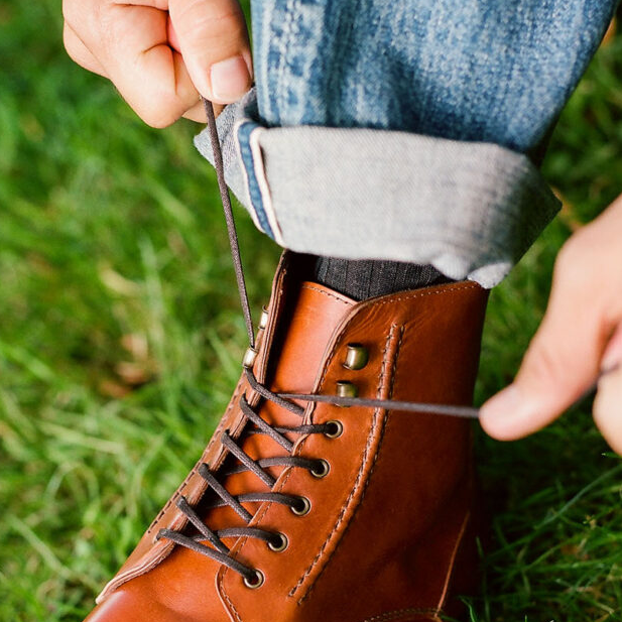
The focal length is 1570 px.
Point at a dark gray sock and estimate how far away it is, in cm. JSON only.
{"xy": [372, 276], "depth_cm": 66.8}
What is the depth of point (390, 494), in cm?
67.7
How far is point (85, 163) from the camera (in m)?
1.011
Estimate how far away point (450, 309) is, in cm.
66.6
